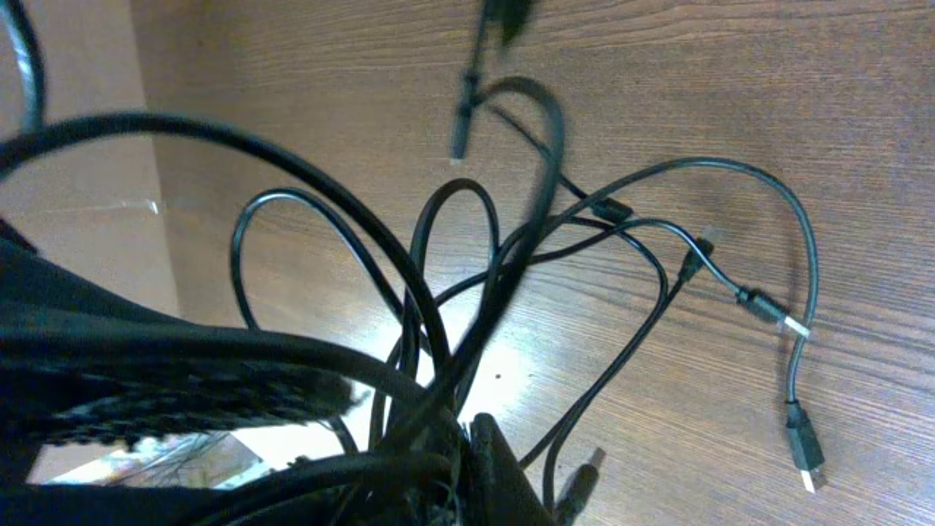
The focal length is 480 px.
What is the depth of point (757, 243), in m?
0.256
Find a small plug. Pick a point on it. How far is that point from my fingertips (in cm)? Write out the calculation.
Where the fingertips would meet: pixel (462, 436), depth ~ 9.5 cm
Small plug: pixel (804, 439), depth ~ 25.8 cm
Ahead = object depth - fingertip depth = 25.8 - 9.5 = 16.3 cm
Right of the fingertips ~ 18.8 cm
Down from the fingertips ~ 6.3 cm
Distance = sqrt(ahead**2 + right**2 + down**2) = sqrt(16.3**2 + 18.8**2 + 6.3**2) = 25.7 cm
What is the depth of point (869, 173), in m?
0.221
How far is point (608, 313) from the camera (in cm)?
32.0
